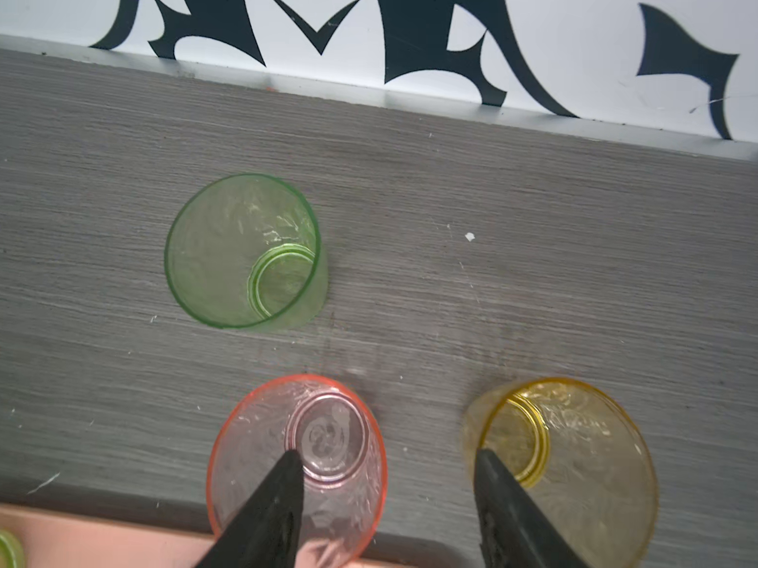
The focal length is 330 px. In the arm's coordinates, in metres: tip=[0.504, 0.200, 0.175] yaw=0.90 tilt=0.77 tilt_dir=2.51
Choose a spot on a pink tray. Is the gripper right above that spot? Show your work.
Pink tray: pixel (63, 540)
Where the gripper would land: (395, 416)
Error right in the image: about -0.224 m
Error up in the image: about -0.073 m
Image right, in the arm's axes = (cos(yaw), sin(yaw)) = (cos(0.90), sin(0.90)) = (0.622, 0.783)
Image up, in the arm's axes = (-sin(yaw), cos(yaw)) = (-0.783, 0.622)
Move = error right * image right + error up * image up = -0.224 * (0.622, 0.783) + (-0.073) * (-0.783, 0.622) = (-0.082, -0.221) m
New position = tip + move = (0.504, 0.200) + (-0.082, -0.221) = (0.422, -0.021) m
Distance to move = sqrt((-0.082)^2 + (-0.221)^2) = 0.236 m
Lined up (within 0.02 m)? 0.236 >= 0.02, so no
